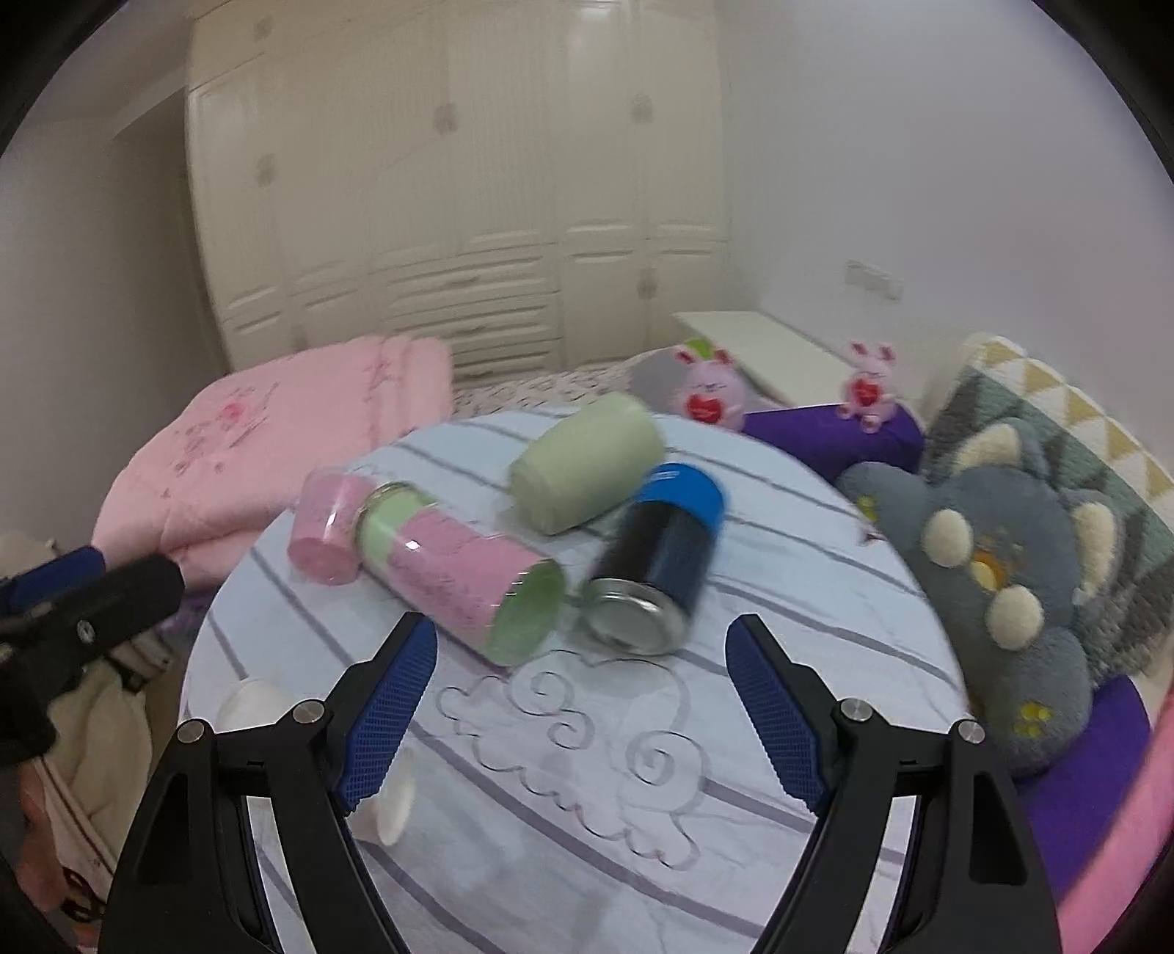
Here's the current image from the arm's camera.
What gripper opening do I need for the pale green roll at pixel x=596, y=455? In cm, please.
7.4 cm
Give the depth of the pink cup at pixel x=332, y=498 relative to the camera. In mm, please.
297 mm
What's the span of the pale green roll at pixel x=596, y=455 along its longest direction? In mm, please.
118 mm
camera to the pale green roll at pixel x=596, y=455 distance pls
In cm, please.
31.7 cm
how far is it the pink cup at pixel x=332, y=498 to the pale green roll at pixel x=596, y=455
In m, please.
0.197 m
